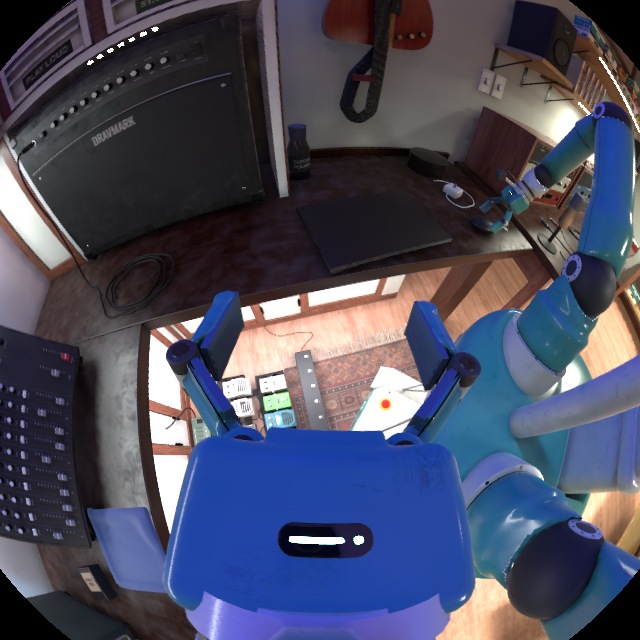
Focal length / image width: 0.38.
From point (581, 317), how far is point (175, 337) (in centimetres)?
140.4

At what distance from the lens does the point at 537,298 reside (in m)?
0.288

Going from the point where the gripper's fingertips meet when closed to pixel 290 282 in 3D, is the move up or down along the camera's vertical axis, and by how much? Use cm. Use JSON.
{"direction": "up", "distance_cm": 6.9}

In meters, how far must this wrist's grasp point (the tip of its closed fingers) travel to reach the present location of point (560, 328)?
0.368

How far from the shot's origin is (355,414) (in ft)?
3.382

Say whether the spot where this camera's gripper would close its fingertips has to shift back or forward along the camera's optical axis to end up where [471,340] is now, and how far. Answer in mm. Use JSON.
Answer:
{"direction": "forward", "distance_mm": 226}

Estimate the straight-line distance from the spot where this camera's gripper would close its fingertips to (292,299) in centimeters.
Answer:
98.6

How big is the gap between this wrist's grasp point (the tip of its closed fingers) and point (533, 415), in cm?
34.4

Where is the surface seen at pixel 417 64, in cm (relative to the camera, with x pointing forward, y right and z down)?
(44.9, 33.0, -86.4)

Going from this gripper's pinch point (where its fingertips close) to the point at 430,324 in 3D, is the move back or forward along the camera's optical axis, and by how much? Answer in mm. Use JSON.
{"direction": "back", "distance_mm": 25}

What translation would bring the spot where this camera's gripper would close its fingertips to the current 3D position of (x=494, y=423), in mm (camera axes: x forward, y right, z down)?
(148, 264, 163)

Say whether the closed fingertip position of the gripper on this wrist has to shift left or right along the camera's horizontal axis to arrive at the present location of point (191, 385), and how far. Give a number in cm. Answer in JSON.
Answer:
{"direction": "left", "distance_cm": 5.5}

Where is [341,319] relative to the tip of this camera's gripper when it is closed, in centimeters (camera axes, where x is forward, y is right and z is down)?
(113.0, 10.8, 0.2)

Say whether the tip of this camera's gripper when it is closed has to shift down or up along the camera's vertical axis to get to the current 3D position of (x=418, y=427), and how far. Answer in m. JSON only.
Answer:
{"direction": "down", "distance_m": 0.042}

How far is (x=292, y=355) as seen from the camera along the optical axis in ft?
3.826

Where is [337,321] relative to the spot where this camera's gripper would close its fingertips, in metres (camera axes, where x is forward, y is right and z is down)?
(1.124, 0.087, 0.012)

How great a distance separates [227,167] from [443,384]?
612mm

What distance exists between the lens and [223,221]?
0.573 metres

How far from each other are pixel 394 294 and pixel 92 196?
1.364m

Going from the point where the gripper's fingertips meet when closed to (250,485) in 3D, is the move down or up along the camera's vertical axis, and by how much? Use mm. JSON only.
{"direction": "down", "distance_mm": 40}
